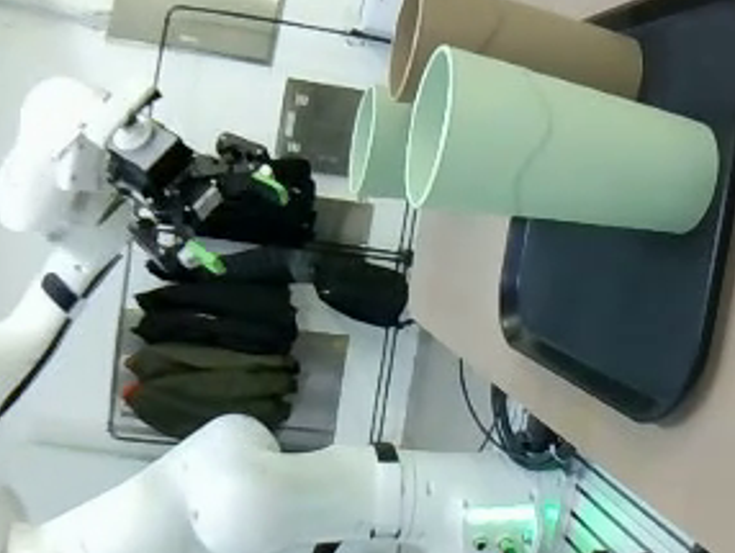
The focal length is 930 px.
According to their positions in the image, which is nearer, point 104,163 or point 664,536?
point 664,536

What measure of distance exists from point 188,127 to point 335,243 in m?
0.909

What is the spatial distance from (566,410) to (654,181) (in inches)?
8.86

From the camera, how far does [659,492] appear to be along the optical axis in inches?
19.93

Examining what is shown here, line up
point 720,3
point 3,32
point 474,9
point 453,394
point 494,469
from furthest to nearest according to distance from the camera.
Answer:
point 3,32, point 453,394, point 494,469, point 474,9, point 720,3

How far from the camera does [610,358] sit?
0.589 m

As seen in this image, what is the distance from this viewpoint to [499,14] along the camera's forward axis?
1.873 feet

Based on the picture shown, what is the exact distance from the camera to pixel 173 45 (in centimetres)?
440.0

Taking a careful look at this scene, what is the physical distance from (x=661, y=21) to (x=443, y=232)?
0.528 metres

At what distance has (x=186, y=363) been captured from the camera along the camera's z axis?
4262 mm

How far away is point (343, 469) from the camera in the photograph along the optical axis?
1.009 meters

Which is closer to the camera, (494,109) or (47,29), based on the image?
(494,109)

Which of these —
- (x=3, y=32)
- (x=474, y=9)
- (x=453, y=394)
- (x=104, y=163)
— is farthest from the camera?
(x=3, y=32)

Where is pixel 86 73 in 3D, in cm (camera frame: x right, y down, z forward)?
(-137.8, -98.7, 434.3)

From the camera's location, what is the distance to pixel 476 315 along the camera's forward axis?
899 millimetres

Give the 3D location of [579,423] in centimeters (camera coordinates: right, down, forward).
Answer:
(14.5, 10.1, 62.5)

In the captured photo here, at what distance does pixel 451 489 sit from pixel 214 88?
12.193 feet

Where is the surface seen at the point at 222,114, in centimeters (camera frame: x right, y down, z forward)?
(-71.0, -78.1, 444.5)

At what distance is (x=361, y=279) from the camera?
434.3cm

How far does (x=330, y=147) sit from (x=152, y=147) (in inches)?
145.87

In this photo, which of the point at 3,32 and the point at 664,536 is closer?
the point at 664,536

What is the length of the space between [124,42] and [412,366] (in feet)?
7.047

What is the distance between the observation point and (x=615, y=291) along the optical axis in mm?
597
